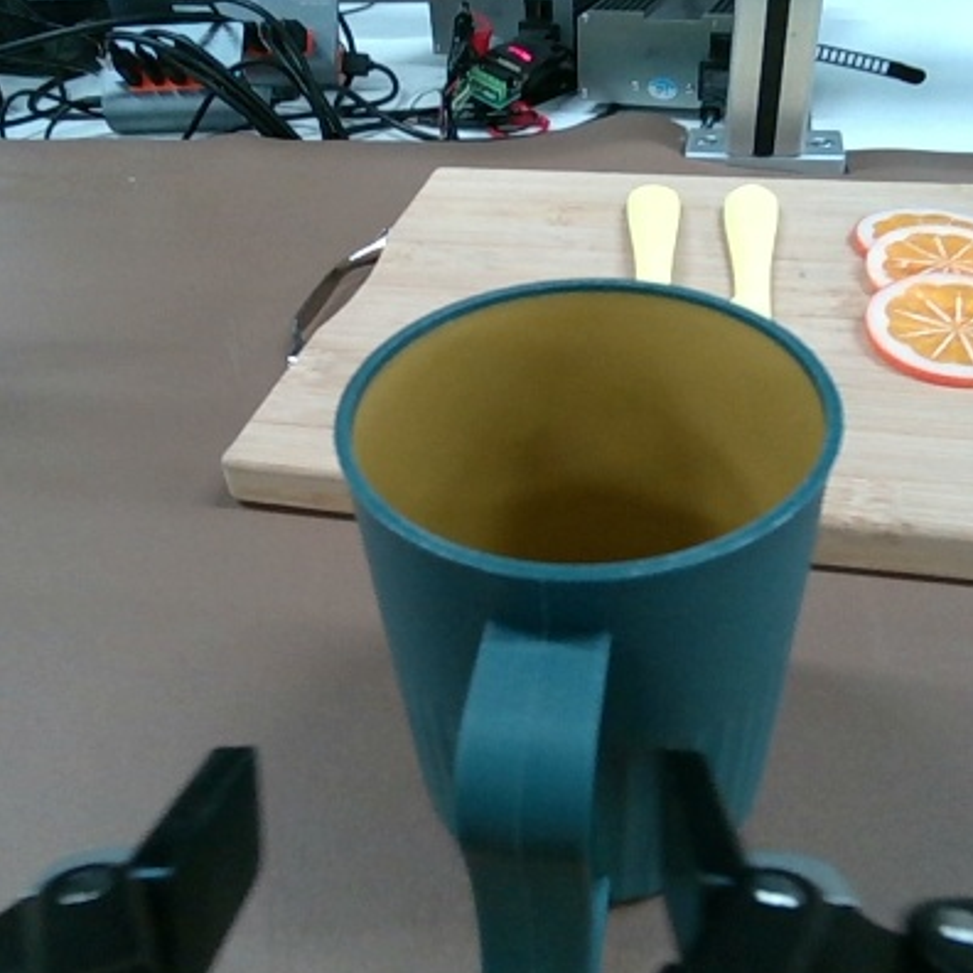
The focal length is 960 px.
Input: What's the planar correction from the current tool axis to the cup at pixel (583, 504)? Report lengths in centimetres. Just the number. Use signs: + is right and up.
Output: (3, 5)
Input: How far must the jaws travel forward to reach the level of the cup at pixel (583, 504)? Report lengths in centimetres. Just the number.
Output: 5
